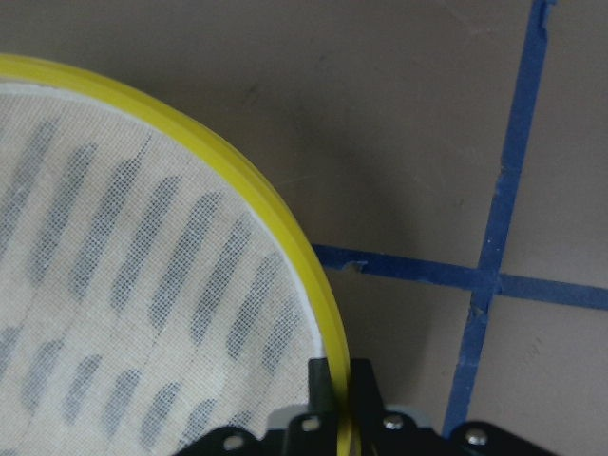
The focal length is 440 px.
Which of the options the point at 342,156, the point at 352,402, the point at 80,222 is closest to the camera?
the point at 352,402

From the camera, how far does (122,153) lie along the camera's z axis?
0.527 ft

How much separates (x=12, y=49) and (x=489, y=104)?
0.653 feet

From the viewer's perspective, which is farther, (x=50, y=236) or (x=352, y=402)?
(x=50, y=236)

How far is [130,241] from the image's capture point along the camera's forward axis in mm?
169

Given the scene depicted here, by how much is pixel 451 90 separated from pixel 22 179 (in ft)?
0.561

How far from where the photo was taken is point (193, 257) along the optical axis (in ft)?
0.556

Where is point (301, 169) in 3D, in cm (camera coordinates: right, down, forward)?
(-0.2, -2.5, 18.8)

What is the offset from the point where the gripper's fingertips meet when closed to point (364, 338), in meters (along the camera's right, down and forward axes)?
(0.014, -0.008, 0.039)

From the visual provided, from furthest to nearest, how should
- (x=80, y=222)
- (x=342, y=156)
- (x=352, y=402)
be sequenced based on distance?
(x=342, y=156) → (x=80, y=222) → (x=352, y=402)

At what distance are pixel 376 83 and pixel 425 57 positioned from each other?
22 mm

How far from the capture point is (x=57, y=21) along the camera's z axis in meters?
0.180

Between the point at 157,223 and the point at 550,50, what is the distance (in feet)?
0.566

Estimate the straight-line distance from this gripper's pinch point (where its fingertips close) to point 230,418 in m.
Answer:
0.049

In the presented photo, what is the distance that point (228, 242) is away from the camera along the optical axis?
166mm

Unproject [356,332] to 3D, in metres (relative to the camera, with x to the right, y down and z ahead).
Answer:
(0.023, 0.047, 0.198)

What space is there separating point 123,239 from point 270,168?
0.065 meters

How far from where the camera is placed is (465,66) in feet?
0.596

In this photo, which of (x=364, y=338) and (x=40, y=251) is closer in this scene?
(x=40, y=251)

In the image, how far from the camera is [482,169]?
0.188m

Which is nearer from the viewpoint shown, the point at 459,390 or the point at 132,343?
the point at 132,343

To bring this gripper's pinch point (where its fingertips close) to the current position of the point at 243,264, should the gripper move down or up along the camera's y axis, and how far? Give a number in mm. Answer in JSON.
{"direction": "up", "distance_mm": 44}

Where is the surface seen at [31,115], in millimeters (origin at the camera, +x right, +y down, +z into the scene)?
(-97, -40, 156)

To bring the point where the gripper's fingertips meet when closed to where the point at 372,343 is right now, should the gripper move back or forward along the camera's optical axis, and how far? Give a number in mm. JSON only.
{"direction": "forward", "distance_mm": 39}

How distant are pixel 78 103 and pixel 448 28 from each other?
0.145 m

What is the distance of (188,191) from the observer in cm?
16.3

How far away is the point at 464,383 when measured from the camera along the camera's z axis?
0.662ft
